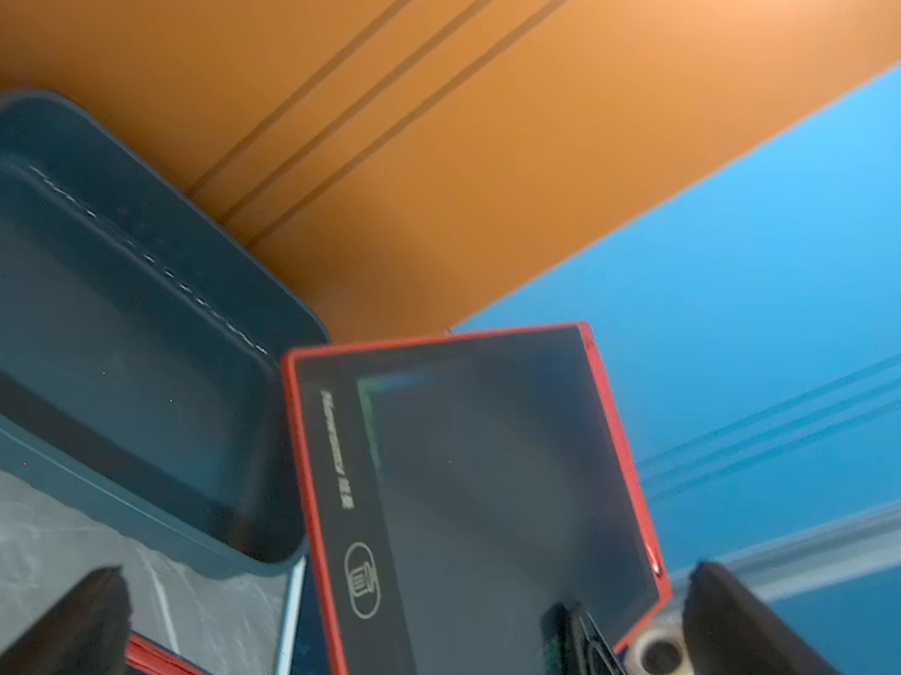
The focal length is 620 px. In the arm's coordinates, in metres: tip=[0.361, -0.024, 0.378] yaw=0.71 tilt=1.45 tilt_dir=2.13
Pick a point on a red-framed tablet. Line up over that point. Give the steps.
Red-framed tablet: pixel (468, 475)
Where the gripper would land: left of the picture
Error right in the picture: about 0.119 m
Error up in the picture: about 0.108 m
Picture right, in the arm's axes = (cos(yaw), sin(yaw)) = (cos(0.71), sin(0.71)) = (0.758, 0.652)
Picture up, in the arm's axes = (-sin(yaw), cos(yaw)) = (-0.652, 0.758)
Move = error right * picture right + error up * picture up = 0.119 * (0.758, 0.652) + 0.108 * (-0.652, 0.758) = (0.020, 0.159) m
Goal = tip + move = (0.361, -0.024) + (0.020, 0.159) = (0.381, 0.135) m
Length of the move = sqrt(0.020^2 + 0.159^2) = 0.160 m
Lined up already (within 0.02 m)? 0.160 >= 0.02, so no
